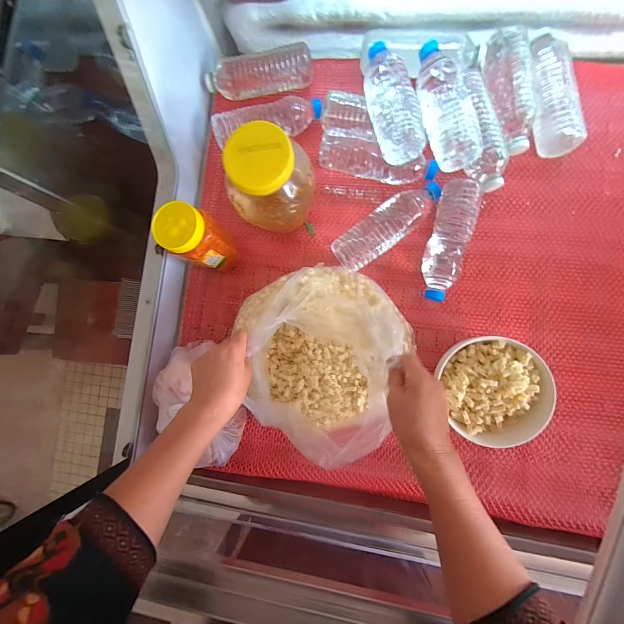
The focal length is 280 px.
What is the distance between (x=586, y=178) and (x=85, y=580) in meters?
0.83

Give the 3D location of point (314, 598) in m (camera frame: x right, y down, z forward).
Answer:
(0.003, 0.385, 0.378)

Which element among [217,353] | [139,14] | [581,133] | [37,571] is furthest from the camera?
[581,133]

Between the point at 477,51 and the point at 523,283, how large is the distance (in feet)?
1.33

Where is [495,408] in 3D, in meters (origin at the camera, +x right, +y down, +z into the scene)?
(0.274, 0.144, 0.421)

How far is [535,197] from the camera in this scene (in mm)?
498

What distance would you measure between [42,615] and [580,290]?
2.430 feet

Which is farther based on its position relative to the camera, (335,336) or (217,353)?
(335,336)

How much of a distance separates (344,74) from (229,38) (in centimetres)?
25.5

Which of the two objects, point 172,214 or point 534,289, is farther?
point 534,289

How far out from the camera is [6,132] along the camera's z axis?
44.9 centimetres

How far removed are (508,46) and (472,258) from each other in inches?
13.82

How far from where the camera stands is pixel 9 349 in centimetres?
80.3

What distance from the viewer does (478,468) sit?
18.67 inches

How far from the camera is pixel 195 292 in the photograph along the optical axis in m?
0.56

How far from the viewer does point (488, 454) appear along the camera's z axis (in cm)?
47.8

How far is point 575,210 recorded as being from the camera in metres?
0.49

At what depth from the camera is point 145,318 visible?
1.629ft

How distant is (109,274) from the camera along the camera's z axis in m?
0.90

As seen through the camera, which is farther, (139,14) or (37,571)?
(139,14)

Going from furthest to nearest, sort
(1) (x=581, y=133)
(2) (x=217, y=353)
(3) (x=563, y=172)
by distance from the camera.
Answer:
1. (3) (x=563, y=172)
2. (1) (x=581, y=133)
3. (2) (x=217, y=353)

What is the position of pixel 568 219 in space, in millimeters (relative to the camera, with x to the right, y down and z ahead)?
(444, -160, 489)

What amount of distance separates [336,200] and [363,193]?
52 mm
